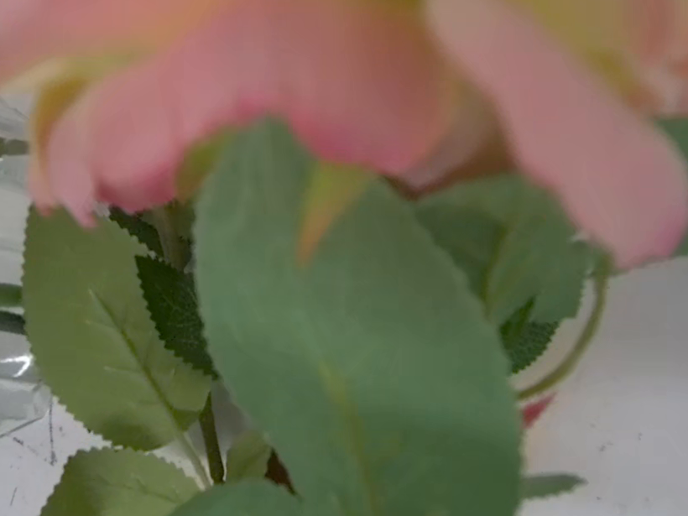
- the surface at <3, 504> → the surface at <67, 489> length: 7 cm
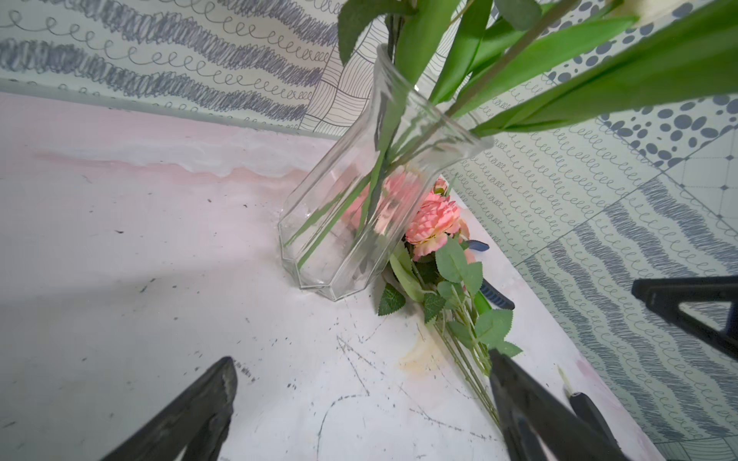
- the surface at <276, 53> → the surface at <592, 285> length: 66 cm
